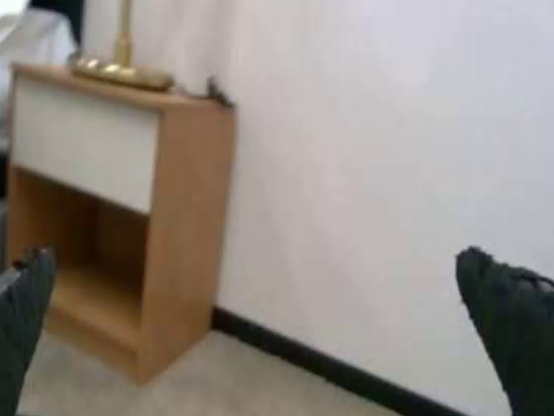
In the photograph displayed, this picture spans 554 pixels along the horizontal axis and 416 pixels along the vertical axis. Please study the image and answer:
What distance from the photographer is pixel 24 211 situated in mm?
1086

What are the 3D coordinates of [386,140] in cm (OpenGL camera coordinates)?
(22.7, 10.5, -109.1)

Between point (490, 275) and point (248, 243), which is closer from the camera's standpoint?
point (490, 275)

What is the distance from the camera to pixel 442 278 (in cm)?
107.2

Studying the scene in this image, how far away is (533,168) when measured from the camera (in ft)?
3.285

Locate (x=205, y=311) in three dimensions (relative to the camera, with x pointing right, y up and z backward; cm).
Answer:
(-18.0, -19.3, -120.1)

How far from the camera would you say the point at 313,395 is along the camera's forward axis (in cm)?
110.2

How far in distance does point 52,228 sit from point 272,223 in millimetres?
550

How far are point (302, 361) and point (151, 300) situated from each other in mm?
409

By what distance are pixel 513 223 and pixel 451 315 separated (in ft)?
0.596

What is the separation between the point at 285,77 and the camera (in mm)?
1157

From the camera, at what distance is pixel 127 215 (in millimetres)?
1299

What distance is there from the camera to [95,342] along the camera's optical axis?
3.293 feet

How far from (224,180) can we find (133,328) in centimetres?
34.3

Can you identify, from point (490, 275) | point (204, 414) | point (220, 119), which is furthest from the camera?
point (220, 119)

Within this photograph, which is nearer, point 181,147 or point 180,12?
point 181,147

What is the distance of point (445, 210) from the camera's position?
106.1 cm

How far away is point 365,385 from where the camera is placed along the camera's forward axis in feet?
3.731

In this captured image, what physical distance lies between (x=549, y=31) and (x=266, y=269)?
2.174 feet

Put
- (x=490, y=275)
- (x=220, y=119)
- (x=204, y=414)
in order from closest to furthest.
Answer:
(x=490, y=275) < (x=204, y=414) < (x=220, y=119)

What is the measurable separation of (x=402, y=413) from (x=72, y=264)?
2.794 ft

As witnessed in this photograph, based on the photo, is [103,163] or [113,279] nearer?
[103,163]

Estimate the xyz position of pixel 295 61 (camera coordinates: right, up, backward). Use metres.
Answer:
(0.037, 0.245, -1.145)
